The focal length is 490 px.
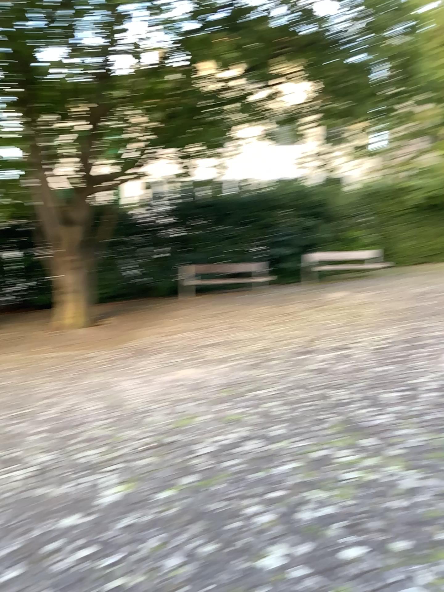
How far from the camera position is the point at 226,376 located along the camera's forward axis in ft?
15.7

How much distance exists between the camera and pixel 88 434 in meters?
3.55

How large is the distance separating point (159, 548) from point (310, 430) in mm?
1451

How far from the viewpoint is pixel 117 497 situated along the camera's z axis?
262 centimetres

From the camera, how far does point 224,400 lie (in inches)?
161

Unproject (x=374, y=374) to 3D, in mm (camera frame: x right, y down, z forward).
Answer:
(1364, 756, 4355)

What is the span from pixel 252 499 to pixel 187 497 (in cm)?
35

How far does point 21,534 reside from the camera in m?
2.35

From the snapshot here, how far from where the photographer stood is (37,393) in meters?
4.74

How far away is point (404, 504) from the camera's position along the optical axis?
2305mm

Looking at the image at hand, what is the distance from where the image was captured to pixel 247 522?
7.46 feet

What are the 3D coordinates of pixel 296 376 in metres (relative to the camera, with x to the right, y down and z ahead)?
(0.70, 0.81, 4.56)

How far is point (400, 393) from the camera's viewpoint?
12.6 ft

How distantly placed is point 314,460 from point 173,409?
57.5 inches

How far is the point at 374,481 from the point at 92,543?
1.43 meters

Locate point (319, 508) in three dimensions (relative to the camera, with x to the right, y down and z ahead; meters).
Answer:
(0.47, 1.04, 2.33)
